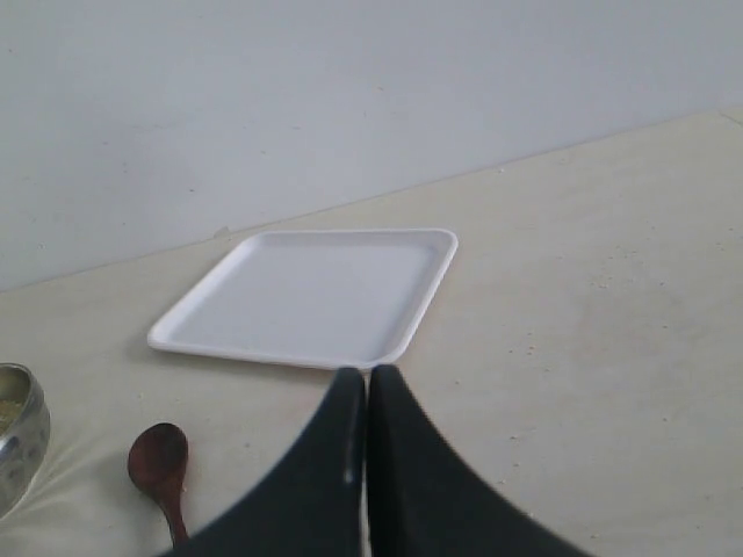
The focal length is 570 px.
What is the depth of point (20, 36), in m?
0.589
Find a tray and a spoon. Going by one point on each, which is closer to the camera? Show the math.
Tray: pixel (315, 290), depth ≈ 54.2 cm
Spoon: pixel (160, 458), depth ≈ 38.9 cm
Depths: 38.9 < 54.2
Closer to the camera: spoon
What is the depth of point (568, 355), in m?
0.391
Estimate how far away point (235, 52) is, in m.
0.602
